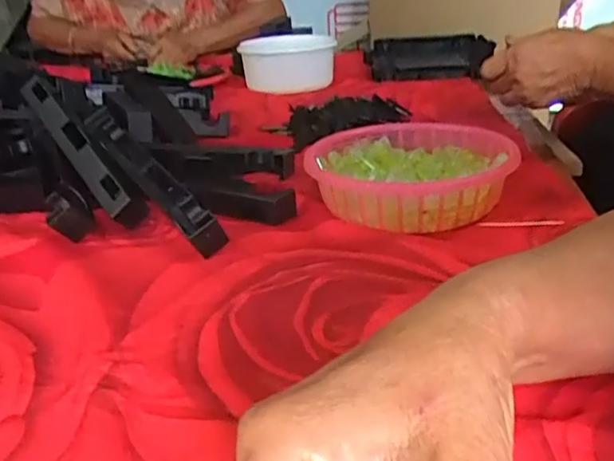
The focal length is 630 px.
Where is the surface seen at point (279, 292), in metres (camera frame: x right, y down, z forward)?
(-0.018, 0.040, 0.412)

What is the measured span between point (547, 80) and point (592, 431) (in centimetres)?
46.4

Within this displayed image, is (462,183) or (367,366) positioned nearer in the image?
(367,366)

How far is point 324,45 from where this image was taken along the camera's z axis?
3.388 ft

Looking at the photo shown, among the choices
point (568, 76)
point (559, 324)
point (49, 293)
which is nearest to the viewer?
point (559, 324)

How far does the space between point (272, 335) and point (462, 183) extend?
18.1cm

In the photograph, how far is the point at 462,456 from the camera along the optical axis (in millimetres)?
165

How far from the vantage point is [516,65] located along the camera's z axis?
0.674 meters

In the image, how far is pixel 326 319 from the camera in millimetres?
376

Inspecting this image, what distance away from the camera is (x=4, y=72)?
66.3 centimetres

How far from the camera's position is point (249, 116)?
877 millimetres

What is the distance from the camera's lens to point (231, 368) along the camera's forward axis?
1.093ft

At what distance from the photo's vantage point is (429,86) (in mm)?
984

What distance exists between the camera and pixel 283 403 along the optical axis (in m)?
0.180

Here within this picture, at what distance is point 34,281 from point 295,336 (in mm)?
198

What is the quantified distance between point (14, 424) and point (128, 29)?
105.5 cm

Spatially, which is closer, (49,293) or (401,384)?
(401,384)

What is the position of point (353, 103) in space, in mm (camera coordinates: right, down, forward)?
(58, -159, 786)

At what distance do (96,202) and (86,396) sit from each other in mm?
251

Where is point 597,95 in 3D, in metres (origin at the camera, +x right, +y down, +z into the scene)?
(0.297, -0.138, 0.643)

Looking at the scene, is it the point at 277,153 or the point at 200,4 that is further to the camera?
the point at 200,4

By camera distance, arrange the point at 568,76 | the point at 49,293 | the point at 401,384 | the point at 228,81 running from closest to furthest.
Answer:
the point at 401,384 < the point at 49,293 < the point at 568,76 < the point at 228,81

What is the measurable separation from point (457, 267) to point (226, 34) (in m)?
1.045
